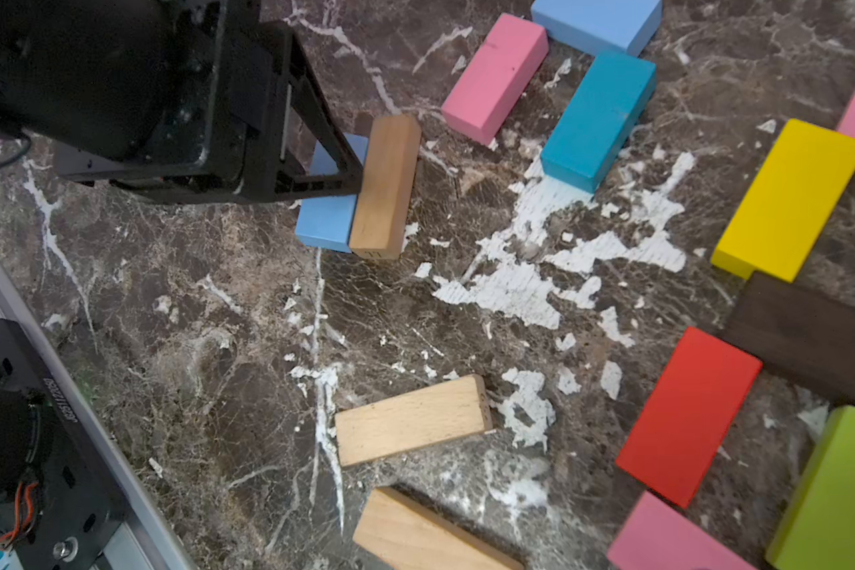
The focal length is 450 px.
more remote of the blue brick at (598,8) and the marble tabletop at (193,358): marble tabletop
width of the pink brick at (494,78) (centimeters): 3
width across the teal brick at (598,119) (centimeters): 3
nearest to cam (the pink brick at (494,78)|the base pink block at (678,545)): base pink block
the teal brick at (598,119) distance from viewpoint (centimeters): 21
